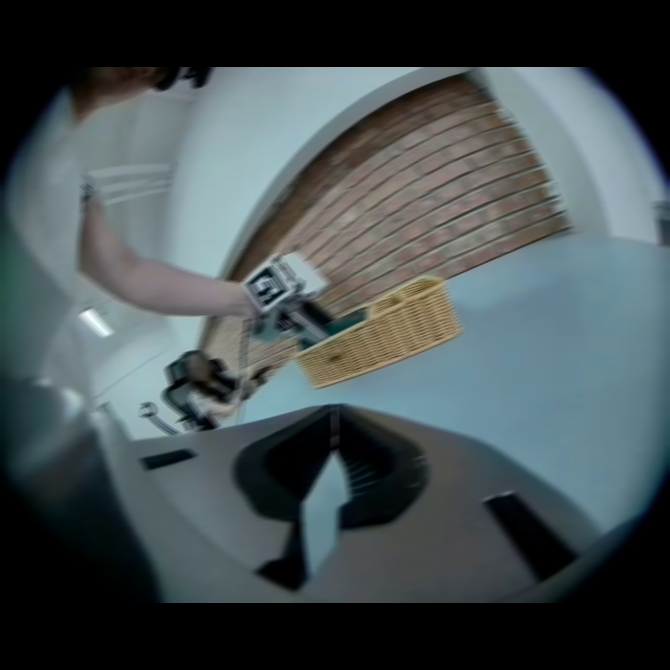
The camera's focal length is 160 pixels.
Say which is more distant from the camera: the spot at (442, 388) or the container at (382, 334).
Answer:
the container at (382, 334)
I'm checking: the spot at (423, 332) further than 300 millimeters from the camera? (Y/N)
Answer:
N
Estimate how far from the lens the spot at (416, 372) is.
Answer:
211 millimeters
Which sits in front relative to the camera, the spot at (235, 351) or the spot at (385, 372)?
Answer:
the spot at (385, 372)
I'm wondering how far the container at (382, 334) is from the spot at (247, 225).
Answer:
820 millimeters
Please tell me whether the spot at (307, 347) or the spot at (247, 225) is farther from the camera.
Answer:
the spot at (247, 225)
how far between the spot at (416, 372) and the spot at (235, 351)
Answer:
1872 millimeters
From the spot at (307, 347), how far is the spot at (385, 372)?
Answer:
159 millimeters
